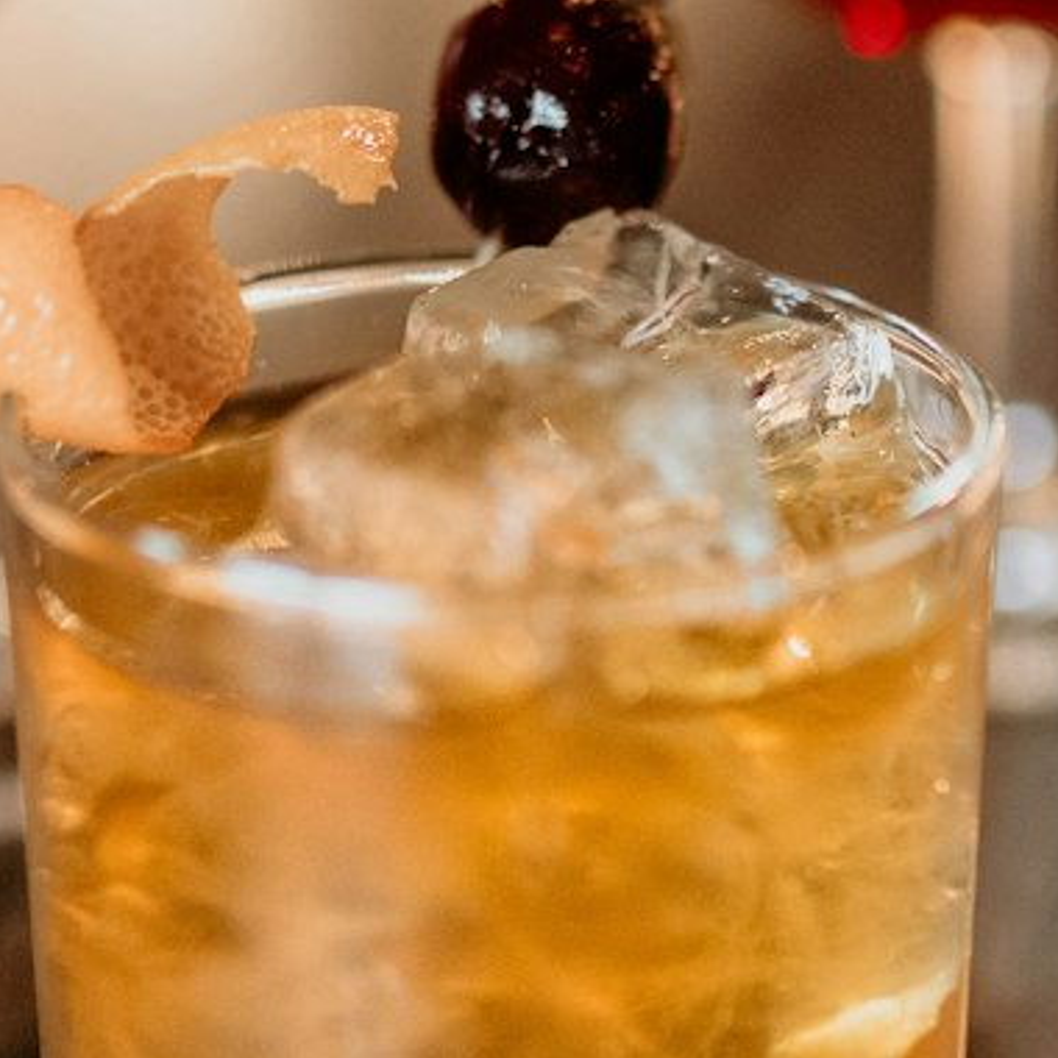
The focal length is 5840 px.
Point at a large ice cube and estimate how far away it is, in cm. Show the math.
Pixel: (530, 469)
Edge pixels: (277, 474), (758, 466)
Size in the image = √((758 - 277)² + (474 - 466)²) = 481 px
Physical size ≈ 3.7 cm
Distance = focal length · physical size / size in the image = 5840 · 3.7 / 481 = 44.9 cm
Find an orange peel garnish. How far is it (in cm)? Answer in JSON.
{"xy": [84, 285], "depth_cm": 48.6}
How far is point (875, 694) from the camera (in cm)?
45.8
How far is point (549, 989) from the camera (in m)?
0.448
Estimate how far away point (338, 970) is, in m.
0.450
